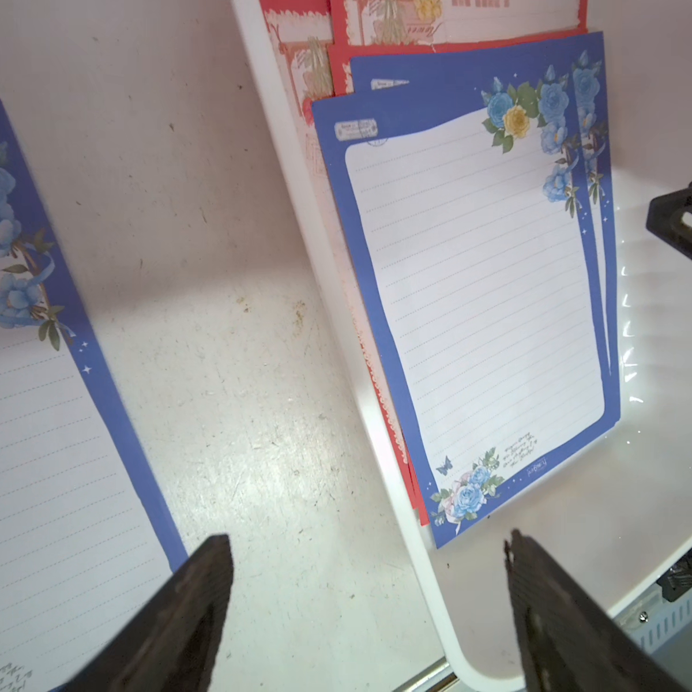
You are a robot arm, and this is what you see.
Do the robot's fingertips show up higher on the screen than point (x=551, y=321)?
No.
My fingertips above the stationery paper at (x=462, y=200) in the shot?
No.
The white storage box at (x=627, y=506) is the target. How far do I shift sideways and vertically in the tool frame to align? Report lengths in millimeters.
It's 186 millimeters right and 135 millimeters down.
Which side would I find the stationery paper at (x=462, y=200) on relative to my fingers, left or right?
Right, that's it.
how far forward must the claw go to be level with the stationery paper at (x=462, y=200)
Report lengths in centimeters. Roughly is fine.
17 centimeters ahead.
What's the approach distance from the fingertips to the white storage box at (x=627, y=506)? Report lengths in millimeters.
Approx. 133 millimeters.
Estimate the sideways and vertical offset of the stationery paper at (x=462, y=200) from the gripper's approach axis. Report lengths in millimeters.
Move the gripper 56 millimeters right and 54 millimeters up.
